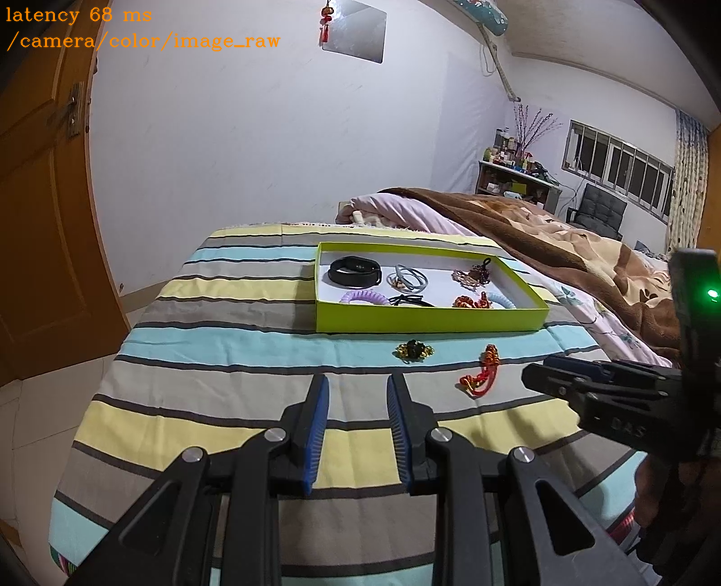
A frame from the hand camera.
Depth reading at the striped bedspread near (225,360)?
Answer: 21.7 cm
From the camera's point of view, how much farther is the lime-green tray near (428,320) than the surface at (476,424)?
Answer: 7.5 cm
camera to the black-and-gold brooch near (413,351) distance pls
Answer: 24.2 cm
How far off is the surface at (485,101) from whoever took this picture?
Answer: 171.5 cm
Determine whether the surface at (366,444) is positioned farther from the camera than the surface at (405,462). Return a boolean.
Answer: True
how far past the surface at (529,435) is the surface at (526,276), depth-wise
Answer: 25.0 cm
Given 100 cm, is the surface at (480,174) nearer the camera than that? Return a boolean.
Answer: False
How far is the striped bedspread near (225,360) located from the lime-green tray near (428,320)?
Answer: 19.1 cm
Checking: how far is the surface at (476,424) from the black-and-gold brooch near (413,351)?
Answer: 8.5 cm
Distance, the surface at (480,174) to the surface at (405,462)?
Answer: 267.8 cm
